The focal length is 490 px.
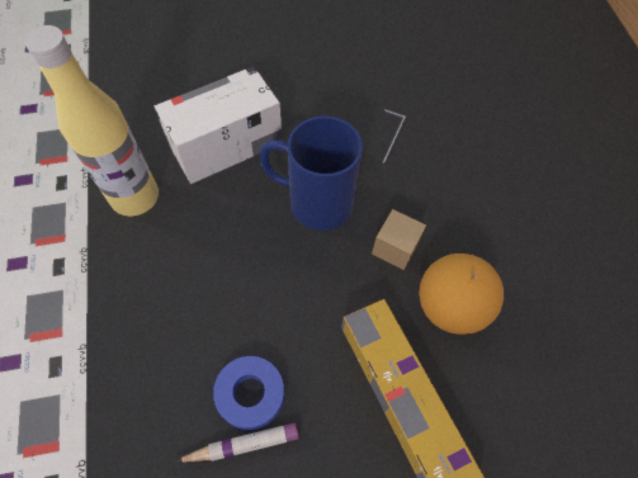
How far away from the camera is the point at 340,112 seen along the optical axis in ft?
2.212

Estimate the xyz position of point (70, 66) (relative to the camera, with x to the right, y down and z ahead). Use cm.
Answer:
(-21.0, -14.6, 41.9)

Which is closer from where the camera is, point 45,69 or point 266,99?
point 45,69

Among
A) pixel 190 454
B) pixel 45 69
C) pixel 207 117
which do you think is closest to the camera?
pixel 45 69

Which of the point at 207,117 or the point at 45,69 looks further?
the point at 207,117

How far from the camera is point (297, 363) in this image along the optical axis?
513mm

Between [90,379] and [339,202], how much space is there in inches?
12.64

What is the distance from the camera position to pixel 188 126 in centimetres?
56.2

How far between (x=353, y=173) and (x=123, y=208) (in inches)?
10.83

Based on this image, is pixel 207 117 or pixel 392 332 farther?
pixel 207 117

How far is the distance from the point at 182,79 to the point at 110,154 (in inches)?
9.67

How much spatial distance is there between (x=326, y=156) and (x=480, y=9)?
397 millimetres

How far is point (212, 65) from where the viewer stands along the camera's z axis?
710 millimetres

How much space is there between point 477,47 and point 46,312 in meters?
1.080

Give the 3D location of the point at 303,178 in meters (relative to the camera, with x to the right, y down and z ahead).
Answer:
(-0.015, -0.062, 0.504)

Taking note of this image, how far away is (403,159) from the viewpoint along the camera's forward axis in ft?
2.099

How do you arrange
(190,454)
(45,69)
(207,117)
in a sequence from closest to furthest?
(45,69)
(190,454)
(207,117)

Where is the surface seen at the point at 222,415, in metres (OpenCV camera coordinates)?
(-0.093, 0.171, 0.468)

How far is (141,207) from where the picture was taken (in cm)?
58.4

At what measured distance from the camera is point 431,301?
1.609 ft

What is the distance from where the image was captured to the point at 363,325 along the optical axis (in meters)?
0.496

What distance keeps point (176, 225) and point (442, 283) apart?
0.314 metres

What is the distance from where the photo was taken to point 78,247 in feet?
4.072
